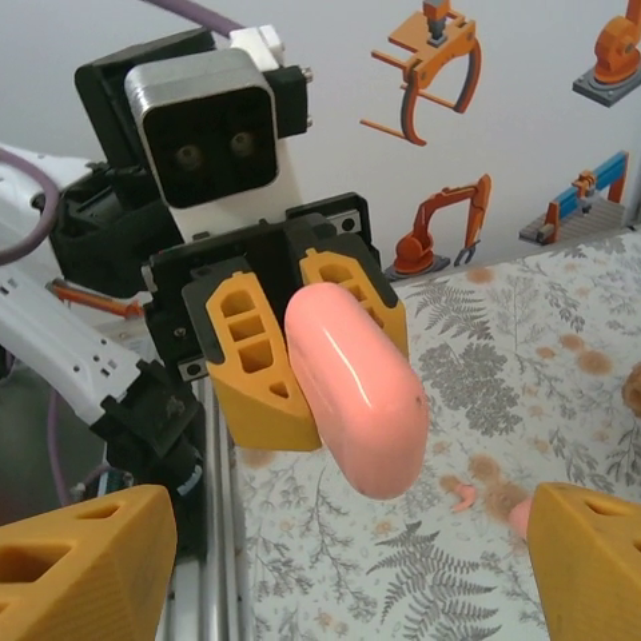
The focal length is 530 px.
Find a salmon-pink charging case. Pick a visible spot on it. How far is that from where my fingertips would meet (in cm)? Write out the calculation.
Where the fingertips would meet: at (351, 511), depth ≈ 9.4 cm
Salmon-pink charging case: at (363, 390), depth ≈ 12.2 cm
Ahead = object depth - fingertip depth = 12.2 - 9.4 = 2.8 cm
Right of the fingertips ≈ 0.3 cm
Down from the fingertips ≈ -1.8 cm
Distance = √(ahead² + right² + down²) = √(2.8² + 0.3² + (-1.8)²) = 3.3 cm
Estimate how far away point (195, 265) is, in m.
0.198
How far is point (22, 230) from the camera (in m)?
0.328
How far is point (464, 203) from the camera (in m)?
0.816
